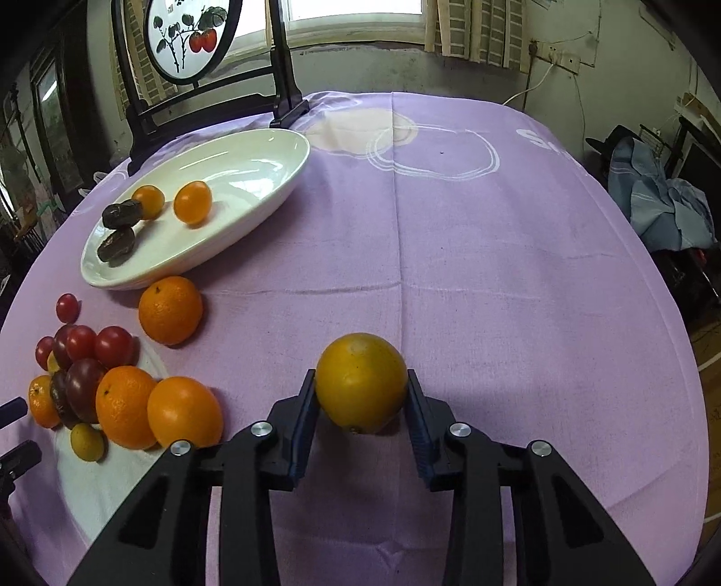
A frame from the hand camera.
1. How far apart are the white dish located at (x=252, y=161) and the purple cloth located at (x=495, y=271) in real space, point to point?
10.6 inches
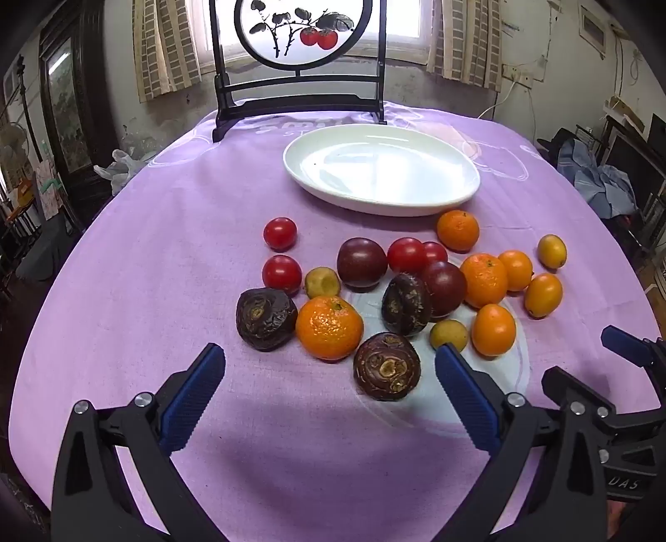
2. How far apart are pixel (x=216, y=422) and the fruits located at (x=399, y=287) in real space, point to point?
6.0 inches
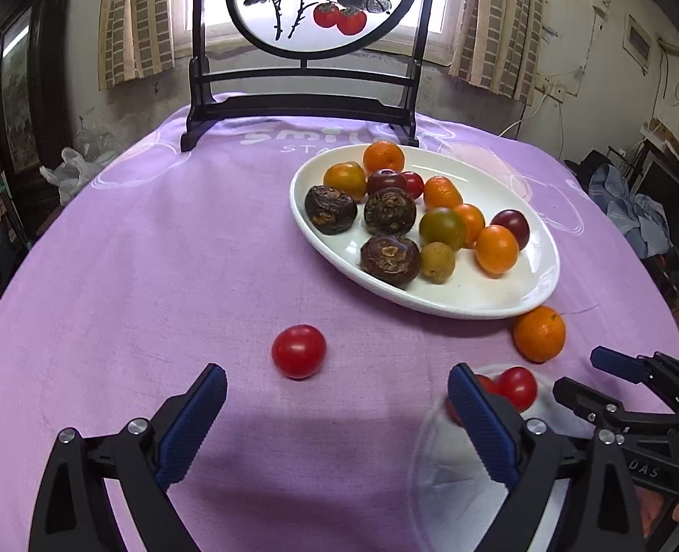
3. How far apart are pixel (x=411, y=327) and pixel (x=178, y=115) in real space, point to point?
23.6 inches
